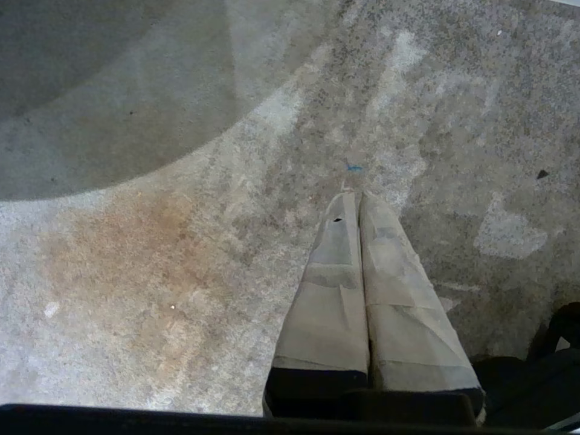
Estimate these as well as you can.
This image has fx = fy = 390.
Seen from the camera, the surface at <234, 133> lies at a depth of 50.7 cm.
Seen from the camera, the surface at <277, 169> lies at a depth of 50.9 cm.
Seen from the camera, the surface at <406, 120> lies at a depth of 48.1 cm.
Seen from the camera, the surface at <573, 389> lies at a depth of 29.6 cm.
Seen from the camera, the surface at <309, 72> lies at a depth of 48.4 cm.
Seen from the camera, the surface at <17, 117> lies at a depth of 53.5 cm.
